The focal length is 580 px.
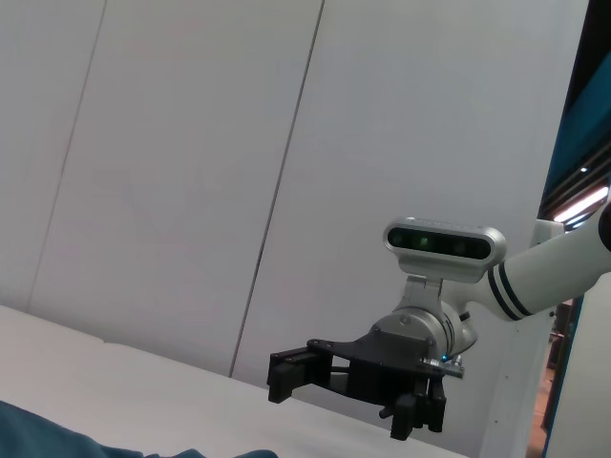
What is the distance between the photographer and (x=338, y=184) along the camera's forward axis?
2.961ft

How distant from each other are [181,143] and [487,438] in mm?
651

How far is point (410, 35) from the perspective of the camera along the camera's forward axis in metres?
0.893

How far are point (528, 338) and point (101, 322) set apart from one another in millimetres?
672

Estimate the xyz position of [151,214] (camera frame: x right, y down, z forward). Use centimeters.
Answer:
(-24.6, -3.1, 96.9)

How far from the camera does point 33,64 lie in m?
1.036

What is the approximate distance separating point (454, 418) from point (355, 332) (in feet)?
0.609

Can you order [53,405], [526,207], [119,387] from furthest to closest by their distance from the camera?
[526,207], [119,387], [53,405]

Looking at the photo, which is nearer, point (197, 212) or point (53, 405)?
point (53, 405)

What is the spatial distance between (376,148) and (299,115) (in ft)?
0.442

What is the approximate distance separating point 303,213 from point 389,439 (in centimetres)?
35.3

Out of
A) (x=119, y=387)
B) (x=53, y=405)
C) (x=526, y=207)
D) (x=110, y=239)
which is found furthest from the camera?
(x=110, y=239)

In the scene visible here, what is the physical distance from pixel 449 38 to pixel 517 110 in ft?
0.489

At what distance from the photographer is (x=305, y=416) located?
30.69 inches

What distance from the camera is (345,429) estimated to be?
764 millimetres

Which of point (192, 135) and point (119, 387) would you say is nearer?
point (119, 387)

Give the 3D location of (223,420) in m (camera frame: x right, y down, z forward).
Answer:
(-0.088, 0.219, 0.683)

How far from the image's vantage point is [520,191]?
2.776 ft

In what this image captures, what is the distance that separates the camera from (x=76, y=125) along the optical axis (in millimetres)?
1011

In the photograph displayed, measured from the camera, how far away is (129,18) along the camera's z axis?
1.001 m

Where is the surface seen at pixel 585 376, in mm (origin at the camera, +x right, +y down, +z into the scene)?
(516, 259, 1058)

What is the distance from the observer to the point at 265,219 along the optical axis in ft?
3.035
